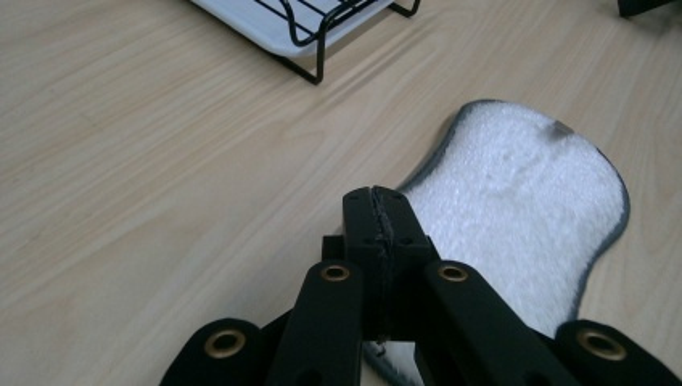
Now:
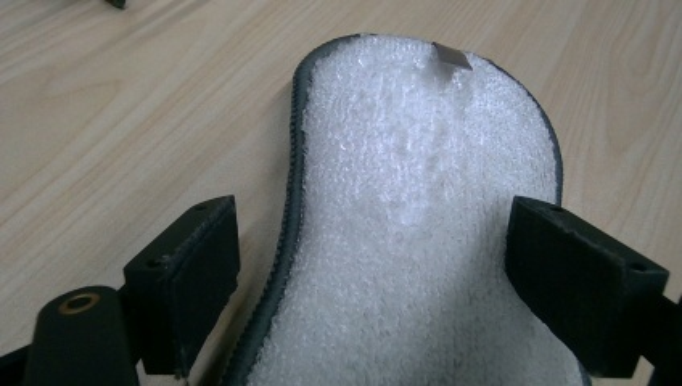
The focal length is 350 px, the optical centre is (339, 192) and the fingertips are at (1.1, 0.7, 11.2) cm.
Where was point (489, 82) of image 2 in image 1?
[585, 152]
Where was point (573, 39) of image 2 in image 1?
[625, 114]
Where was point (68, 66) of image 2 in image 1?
[291, 121]
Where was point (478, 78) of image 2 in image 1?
[578, 146]
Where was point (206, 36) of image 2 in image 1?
[371, 105]
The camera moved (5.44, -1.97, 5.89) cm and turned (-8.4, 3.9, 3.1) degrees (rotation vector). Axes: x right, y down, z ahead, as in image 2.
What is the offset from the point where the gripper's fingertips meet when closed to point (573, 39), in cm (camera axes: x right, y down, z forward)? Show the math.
Match in image 1: (625, 114)
Lens distortion: small, but the shift is too small to rely on once the turn is undone
Depth ≈ 16.7 cm
Right of the camera ≈ 11.3 cm
Down from the camera ≈ -7.4 cm
From the fingertips = (right, down, depth) - fingertips = (11.3, -7.4, 16.7) - (1.1, 0.7, 11.2) = (10.2, -8.1, 5.5) cm
Between the fingers? no
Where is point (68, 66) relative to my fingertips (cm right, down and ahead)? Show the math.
Match in image 1: (291, 121)
Lens distortion: small
With the camera's turn undone = (291, 121) rotated by (8.4, -3.9, -3.1) degrees = (258, 68)
Disparity in x = 258 - 68 = 190 px
Pixels from centre = 258 - 339 = -81 px
Depth = (focal length · move right - pixels from centre · move ahead) / disparity = (350 · 5.44 - (-81) · 5.89) / 190 = (1904 - (-477.09)) / 190 = 2381.09 / 190 = 12.5 cm
Right of the camera ≈ -9.8 cm
Down from the camera ≈ -4.6 cm
From the fingertips = (right, down, depth) - fingertips = (-9.8, -4.6, 12.5) - (1.1, 0.7, 11.2) = (-10.9, -5.3, 1.3) cm
Between the fingers? no
